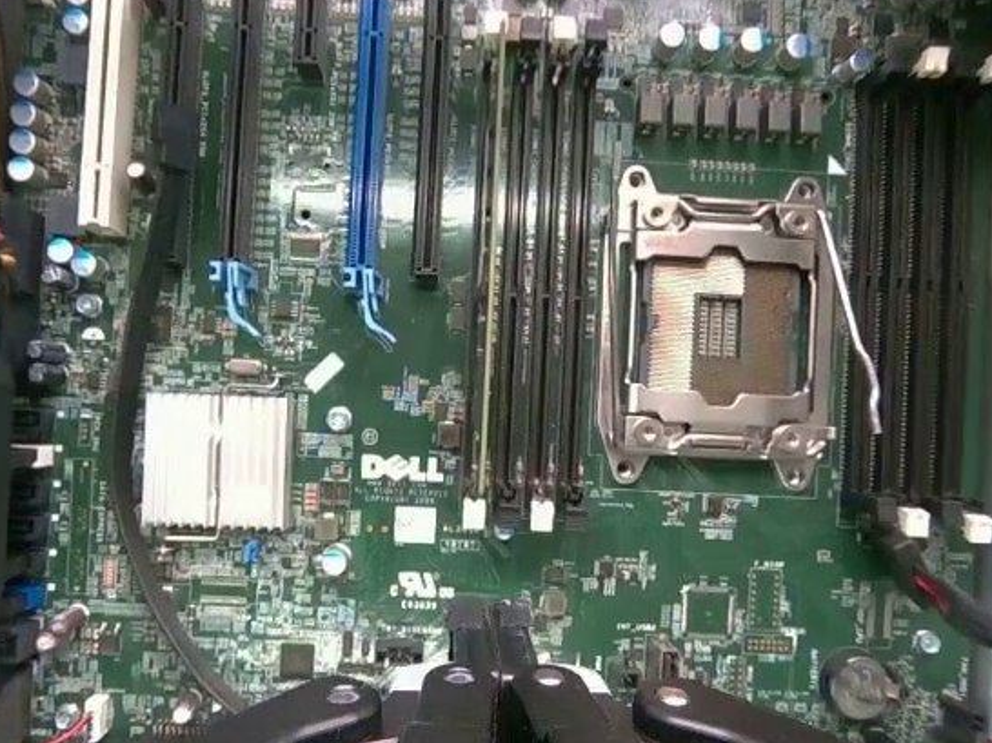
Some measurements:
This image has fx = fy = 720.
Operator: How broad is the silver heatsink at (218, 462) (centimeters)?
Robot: Approx. 4.6 cm.
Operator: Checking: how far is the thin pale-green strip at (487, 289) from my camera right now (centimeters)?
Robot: Approx. 23.0 cm.
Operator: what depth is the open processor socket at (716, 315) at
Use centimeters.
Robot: Approx. 23.2 cm.
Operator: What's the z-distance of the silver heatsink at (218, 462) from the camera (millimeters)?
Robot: Approx. 224 mm.
